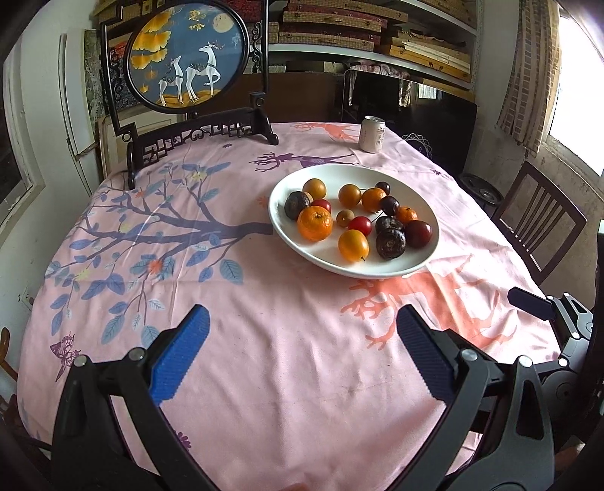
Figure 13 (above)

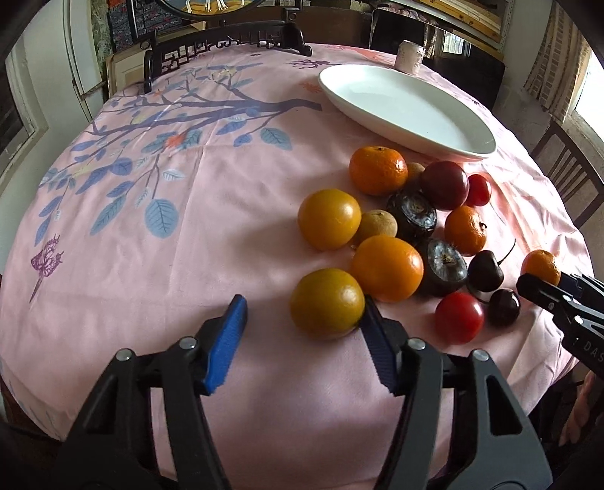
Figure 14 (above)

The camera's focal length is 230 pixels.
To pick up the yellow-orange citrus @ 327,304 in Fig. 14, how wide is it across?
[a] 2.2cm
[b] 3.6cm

[b]

